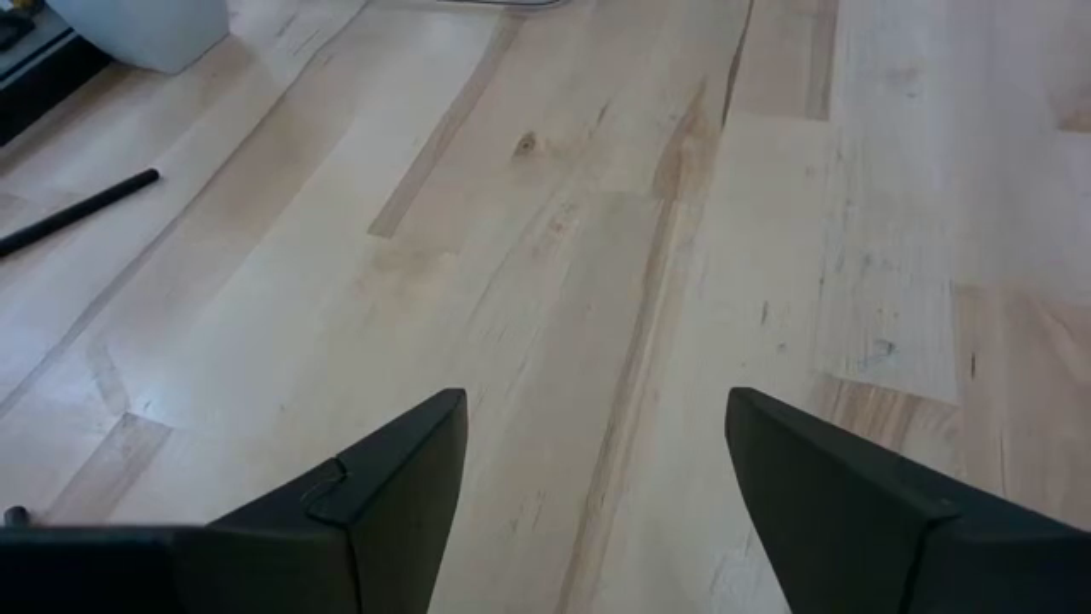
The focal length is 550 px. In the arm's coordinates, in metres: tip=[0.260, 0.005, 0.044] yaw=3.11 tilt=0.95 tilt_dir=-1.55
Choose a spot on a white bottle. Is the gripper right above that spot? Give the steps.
White bottle: pixel (157, 33)
Where the gripper would land: (603, 496)
Offset right in the picture ~ -0.231 m
Offset up in the picture ~ 0.254 m
Picture right, in the arm's axes = (cos(yaw), sin(yaw)) = (cos(3.11), sin(3.11)) = (-1.000, 0.032)
Picture up, in the arm's axes = (-sin(yaw), cos(yaw)) = (-0.032, -1.000)
Move = offset right * picture right + offset up * picture up = -0.231 * (-1.000, 0.032) + 0.254 * (-0.032, -1.000) = (0.223, -0.261) m
New position = tip + move = (0.260, 0.005) + (0.223, -0.261) = (0.483, -0.256) m
Distance to move = sqrt(0.223**2 + (-0.261)**2) = 0.343 m
Lined up (within 0.02 m)? 0.343 >= 0.02, so no
